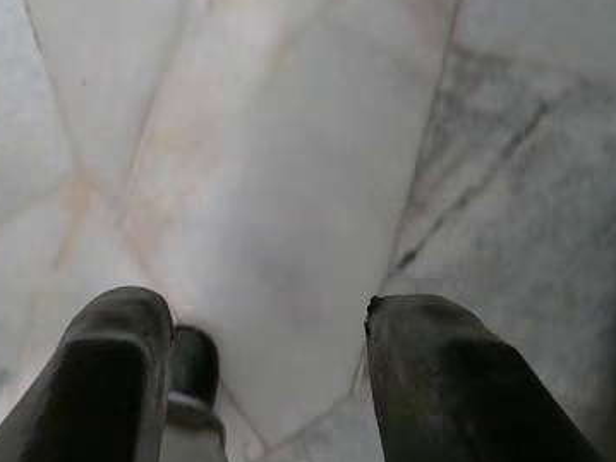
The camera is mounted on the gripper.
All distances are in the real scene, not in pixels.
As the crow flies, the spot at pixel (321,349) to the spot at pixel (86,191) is 26 cm.
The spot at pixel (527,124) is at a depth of 68 cm.
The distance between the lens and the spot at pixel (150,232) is 63 cm.
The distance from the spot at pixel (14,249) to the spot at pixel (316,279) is 28 cm.
